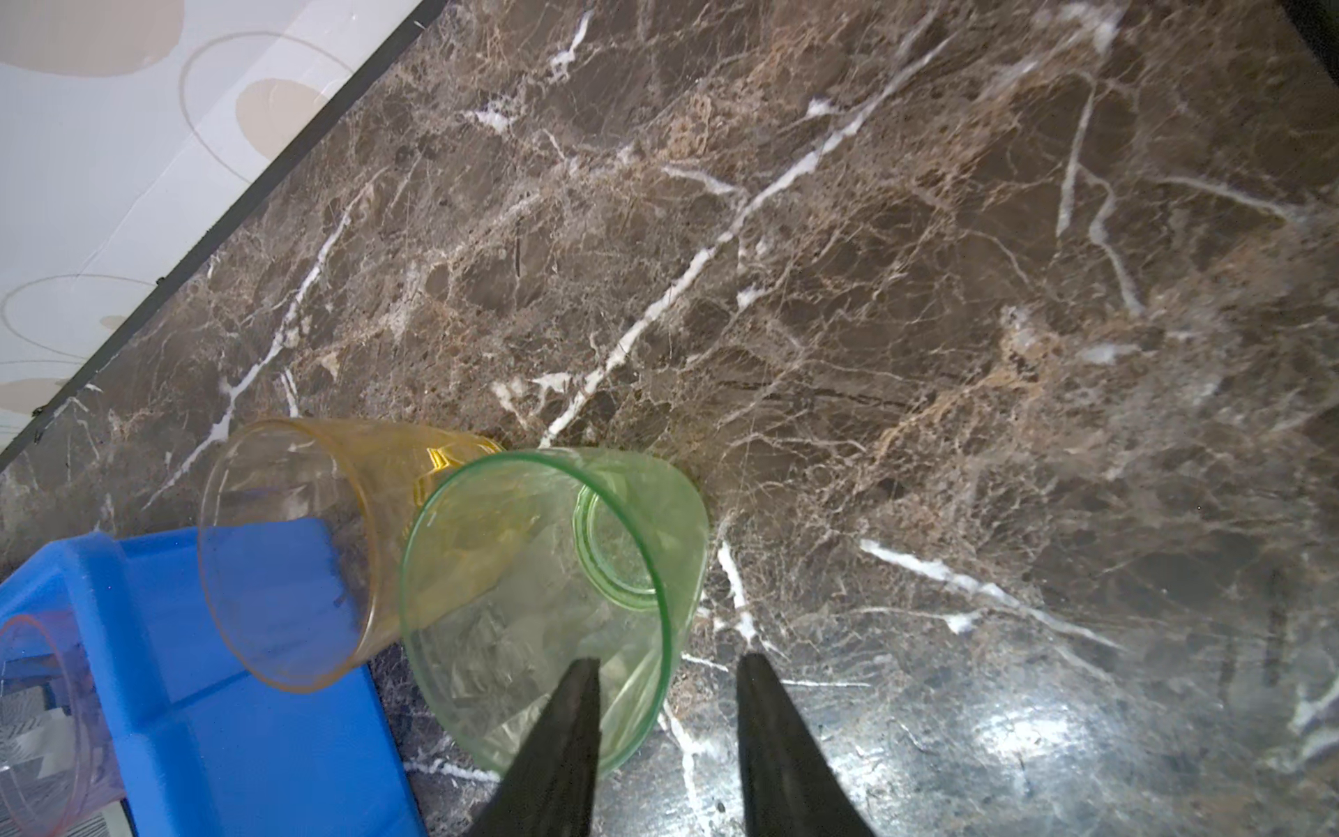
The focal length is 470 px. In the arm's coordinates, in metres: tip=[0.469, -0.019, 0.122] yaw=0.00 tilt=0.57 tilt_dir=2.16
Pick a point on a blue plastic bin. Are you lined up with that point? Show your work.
Blue plastic bin: at (239, 757)
Where the gripper would land: (751, 541)
Gap right in the image ~ -0.195 m
Gap up in the image ~ -0.079 m
Image right, in the arm's axes = (cos(yaw), sin(yaw)) = (cos(0.00), sin(0.00)) = (1.000, 0.000)
Image up, in the arm's axes = (-sin(yaw), cos(yaw)) = (0.000, 1.000)
Move = gap right * image right + gap up * image up = -0.195 * (1.000, 0.000) + (-0.079) * (0.000, 1.000) = (-0.195, -0.079) m
New position = tip + move = (0.469, -0.019) + (-0.195, -0.079) = (0.274, -0.098) m
Length of the move = sqrt((-0.195)**2 + (-0.079)**2) = 0.210 m
Lined up (within 0.02 m)? 0.210 >= 0.02, so no
